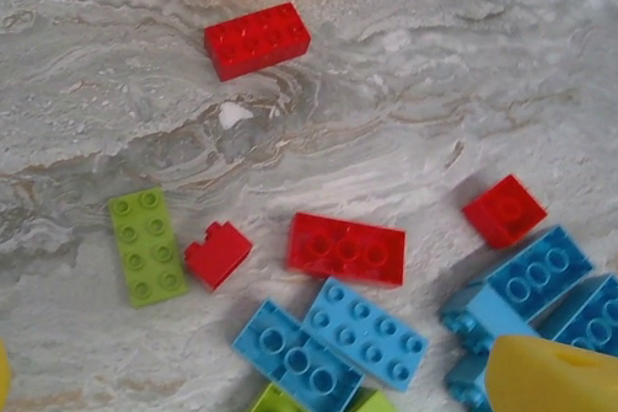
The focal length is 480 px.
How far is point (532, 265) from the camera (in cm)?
27.3
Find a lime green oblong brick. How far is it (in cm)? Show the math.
Location: (148, 245)
Opposite edges: (135, 193), (161, 300)
Size in pixels = sqrt((161 - 135)^2 + (300 - 193)^2) = 110 px
Actual size ≈ 6.4 cm
Depth = focal length * actual size / size in pixels = 480 * 6.4 / 110 = 27.9 cm
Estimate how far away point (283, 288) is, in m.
0.28
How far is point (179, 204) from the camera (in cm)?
29.1
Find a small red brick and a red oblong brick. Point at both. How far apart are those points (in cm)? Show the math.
Small red brick: pixel (218, 255), depth ≈ 25.3 cm
Red oblong brick: pixel (347, 249), depth ≈ 27.3 cm
Offset in the image plane ≈ 7.2 cm
Depth offset = 27.3 - 25.3 = 2.0 cm
Straight-line distance = sqrt(offset in the image plane^2 + depth offset^2) = sqrt(7.2^2 + 2.0^2) = 7.5 cm
